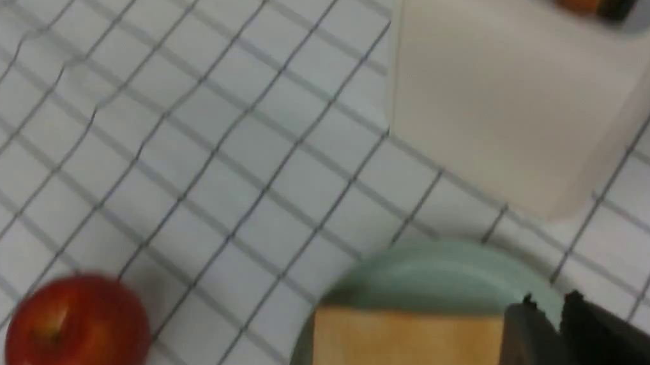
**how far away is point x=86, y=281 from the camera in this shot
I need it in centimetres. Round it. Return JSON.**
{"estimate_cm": 35}

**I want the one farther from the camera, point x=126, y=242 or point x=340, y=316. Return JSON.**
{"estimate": "point x=126, y=242"}

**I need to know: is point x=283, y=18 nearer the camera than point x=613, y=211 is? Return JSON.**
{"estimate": false}

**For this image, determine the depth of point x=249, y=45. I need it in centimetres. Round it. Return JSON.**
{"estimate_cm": 46}

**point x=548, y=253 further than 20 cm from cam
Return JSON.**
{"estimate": true}

